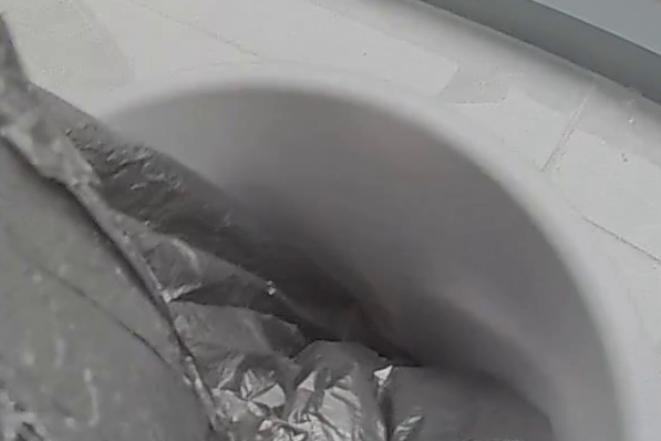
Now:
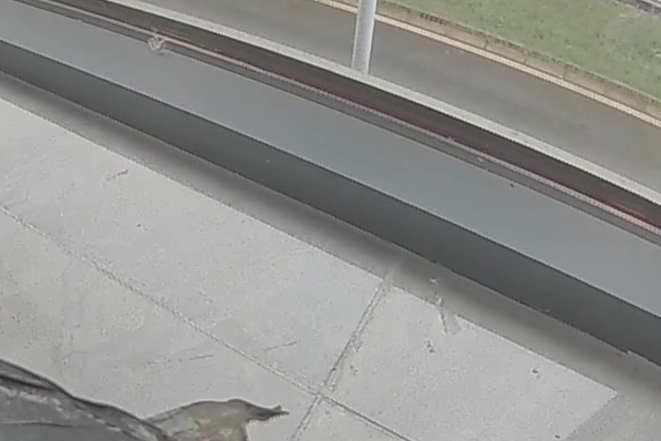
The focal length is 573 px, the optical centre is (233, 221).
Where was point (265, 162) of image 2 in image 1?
out of view
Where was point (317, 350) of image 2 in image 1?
[526, 155]
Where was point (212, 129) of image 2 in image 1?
out of view
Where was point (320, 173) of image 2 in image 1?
[525, 5]
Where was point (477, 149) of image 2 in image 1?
out of view
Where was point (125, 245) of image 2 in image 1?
[351, 71]
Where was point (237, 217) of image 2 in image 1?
[449, 47]
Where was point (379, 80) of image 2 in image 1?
out of view
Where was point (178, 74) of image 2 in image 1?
out of view
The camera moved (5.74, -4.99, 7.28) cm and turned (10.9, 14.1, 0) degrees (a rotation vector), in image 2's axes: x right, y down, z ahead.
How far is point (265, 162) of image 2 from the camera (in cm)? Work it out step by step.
Same point in image 1: out of view, so can't triangulate
Estimated depth ≈ 40.9 cm
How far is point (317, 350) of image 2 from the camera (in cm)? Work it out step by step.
Same point in image 1: (526, 155)
Lens distortion: too large to triangulate
Estimated depth ≈ 34.9 cm
